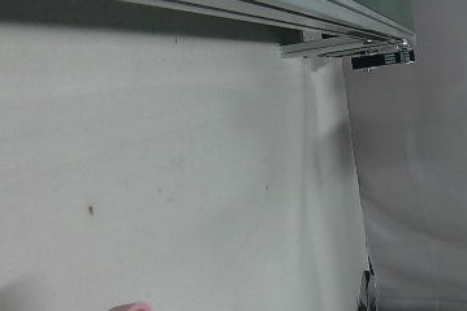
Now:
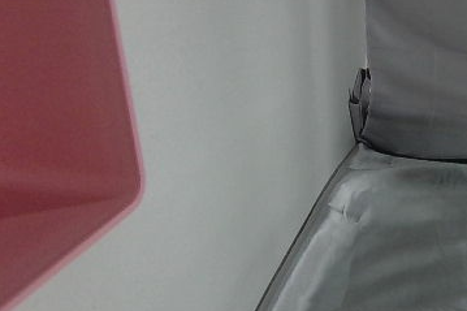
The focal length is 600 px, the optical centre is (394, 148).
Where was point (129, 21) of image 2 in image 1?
out of view
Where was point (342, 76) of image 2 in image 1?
[349, 291]
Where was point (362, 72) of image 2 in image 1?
[366, 273]
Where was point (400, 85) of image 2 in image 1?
[402, 277]
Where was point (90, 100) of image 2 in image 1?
out of view
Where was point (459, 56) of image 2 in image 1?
[454, 246]
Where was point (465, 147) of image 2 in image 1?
out of view
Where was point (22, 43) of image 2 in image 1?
out of view
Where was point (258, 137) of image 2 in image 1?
out of view
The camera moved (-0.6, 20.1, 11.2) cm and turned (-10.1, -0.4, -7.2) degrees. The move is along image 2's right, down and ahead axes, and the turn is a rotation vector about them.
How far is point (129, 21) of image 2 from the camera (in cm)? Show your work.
Same point in image 1: out of view, so can't triangulate
Estimated depth: about 45.4 cm
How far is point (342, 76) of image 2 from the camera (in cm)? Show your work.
Same point in image 1: (349, 291)
Lens distortion: small
Corrected for the turn = (349, 291) rotated by (10.1, 0.4, 7.2) degrees = (344, 177)
Parallax in y = 177 - 76 = 101 px
Pixels from centre = 177 - 148 = 29 px
Depth = (focal length * move down - pixels from centre * move ahead) / parallax = (600 * 20.1 - 29 * 11.2) / 101 = (12060 - 324.8) / 101 = 11735.2 / 101 = 116.2 cm
